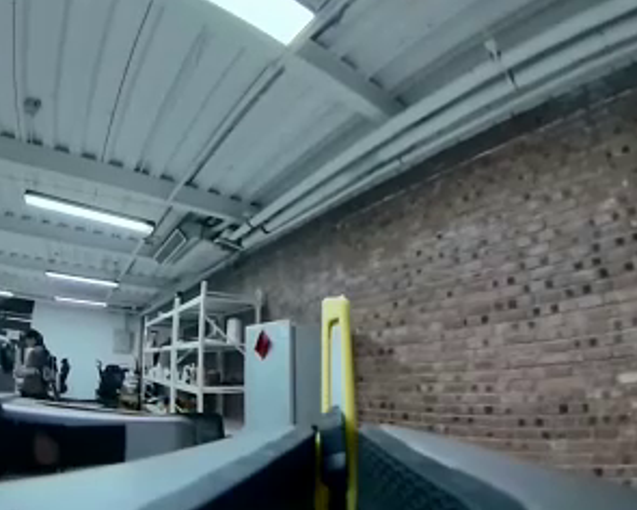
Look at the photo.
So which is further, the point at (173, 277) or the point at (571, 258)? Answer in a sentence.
Depth comparison of the point at (173, 277) and the point at (571, 258): the farther is the point at (173, 277).
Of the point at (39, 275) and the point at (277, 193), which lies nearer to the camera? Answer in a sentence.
Comparing how far the point at (39, 275) and the point at (277, 193) are from the camera, the nearer is the point at (277, 193).
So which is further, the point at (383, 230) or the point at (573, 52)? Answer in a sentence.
Of the point at (383, 230) and the point at (573, 52), the one with the larger depth is the point at (383, 230).
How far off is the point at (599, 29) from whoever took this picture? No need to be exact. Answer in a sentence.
In this image, the depth of the point at (599, 29) is roughly 3 feet.
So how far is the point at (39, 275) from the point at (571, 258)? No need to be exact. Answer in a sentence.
Taking depth into account, the point at (39, 275) and the point at (571, 258) are 19 feet apart.
